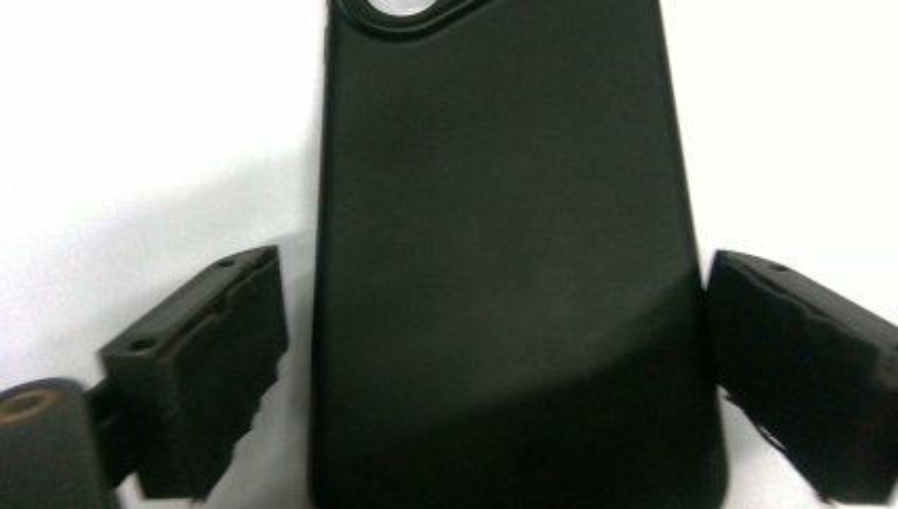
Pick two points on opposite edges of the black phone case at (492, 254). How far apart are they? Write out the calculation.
Real size ≈ 7.6 cm
Edge pixels: (318, 254), (695, 254)
Size in pixels = 695 - 318 = 377 px
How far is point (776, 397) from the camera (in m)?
0.072
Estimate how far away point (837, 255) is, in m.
0.101
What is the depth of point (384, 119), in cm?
10.3
